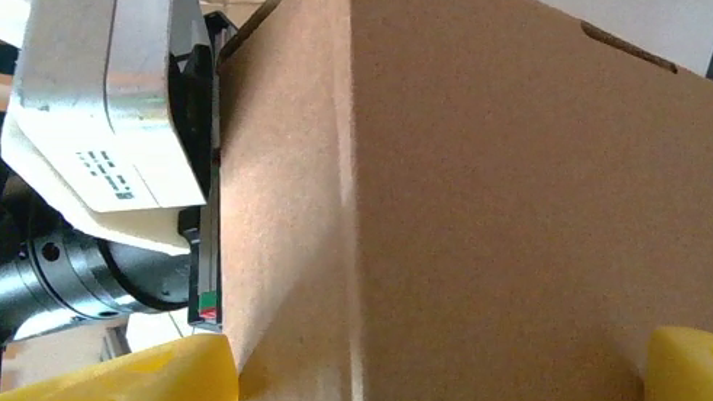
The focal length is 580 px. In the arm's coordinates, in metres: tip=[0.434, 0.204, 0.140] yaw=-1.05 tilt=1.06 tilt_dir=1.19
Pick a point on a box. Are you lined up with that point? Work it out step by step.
Box: pixel (511, 231)
Spot straight below the gripper: (436, 361)
Offset right in the image ≈ 0.015 m
Offset up in the image ≈ 0.019 m
Image right, in the arm's axes = (cos(yaw), sin(yaw)) = (cos(-1.05), sin(-1.05)) = (0.498, -0.867)
Image up, in the arm's axes = (-sin(yaw), cos(yaw)) = (0.867, 0.498)
Move = offset right * image right + offset up * image up = 0.015 * (0.498, -0.867) + 0.019 * (0.867, 0.498) = (0.024, -0.004) m
New position = tip + move = (0.434, 0.204) + (0.024, -0.004) = (0.458, 0.200) m
Distance to move = sqrt(0.024^2 + (-0.004)^2) = 0.024 m
Lined up (within 0.02 m)? 0.024 >= 0.02, so no
